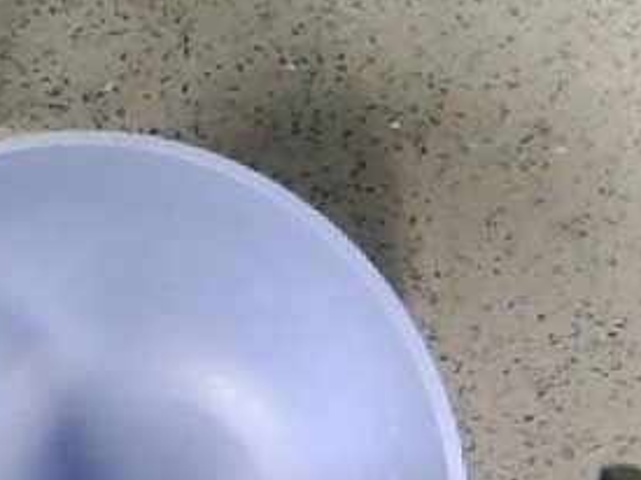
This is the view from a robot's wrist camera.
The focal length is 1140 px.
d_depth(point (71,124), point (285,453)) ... 2 inches
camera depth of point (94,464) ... 10 inches
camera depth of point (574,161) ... 11 inches
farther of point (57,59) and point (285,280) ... Point (57,59)
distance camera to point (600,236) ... 11 inches
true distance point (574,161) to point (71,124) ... 5 inches
